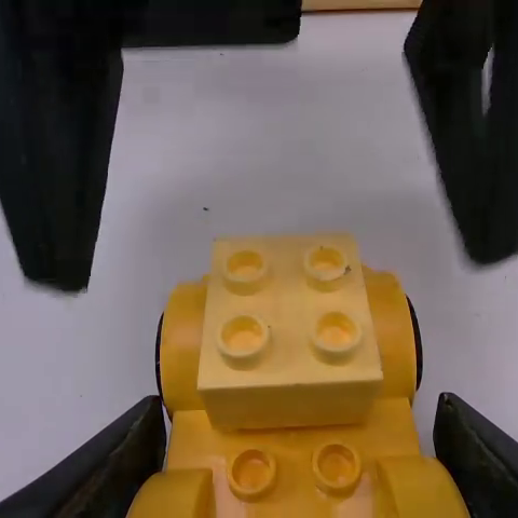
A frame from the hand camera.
[request] End effector frame, image vertical: up or down toward the block at x=289, y=355?
[reply] up
